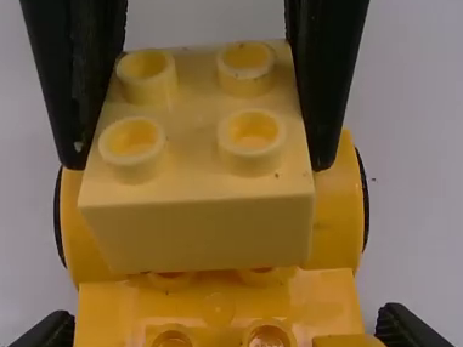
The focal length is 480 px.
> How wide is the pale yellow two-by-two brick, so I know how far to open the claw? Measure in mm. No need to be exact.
32 mm
